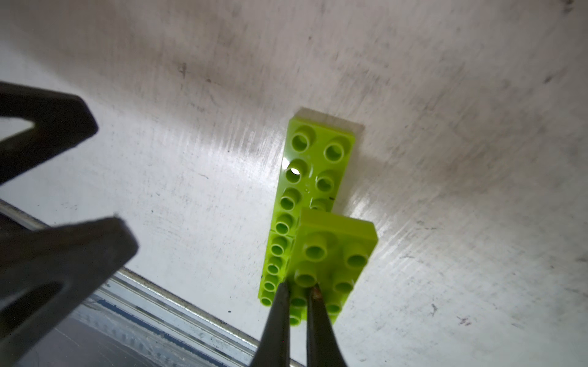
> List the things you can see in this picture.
Lime-green studded bricks, dark gripper parts, a scuffed pale surface and a metallic rail along its edge are in view.
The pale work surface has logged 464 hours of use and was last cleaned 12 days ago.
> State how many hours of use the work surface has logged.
The work surface has logged 464 hours of use.
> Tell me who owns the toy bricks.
I can't tell who owns the toy bricks from the photo.
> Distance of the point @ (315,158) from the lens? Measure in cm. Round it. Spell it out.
ten centimetres
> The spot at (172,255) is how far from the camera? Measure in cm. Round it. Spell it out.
sixteen centimetres
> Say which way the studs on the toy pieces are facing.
Up, towards the camera
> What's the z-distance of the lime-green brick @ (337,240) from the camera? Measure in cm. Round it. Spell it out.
eight centimetres
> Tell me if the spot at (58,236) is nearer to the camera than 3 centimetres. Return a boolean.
false
